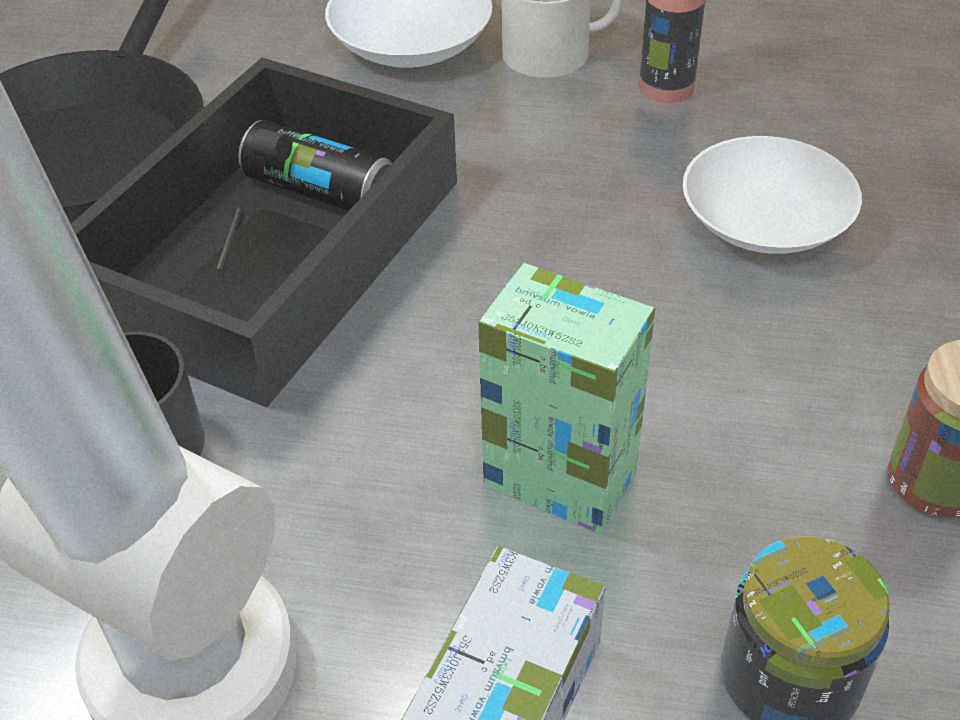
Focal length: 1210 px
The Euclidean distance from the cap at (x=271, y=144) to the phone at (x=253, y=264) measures 0.104 m.
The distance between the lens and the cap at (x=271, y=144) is 1.023 m.
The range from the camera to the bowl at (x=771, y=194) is 1.066 m.
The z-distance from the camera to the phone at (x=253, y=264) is 1.008 m.
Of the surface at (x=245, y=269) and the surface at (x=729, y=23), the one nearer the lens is the surface at (x=245, y=269).
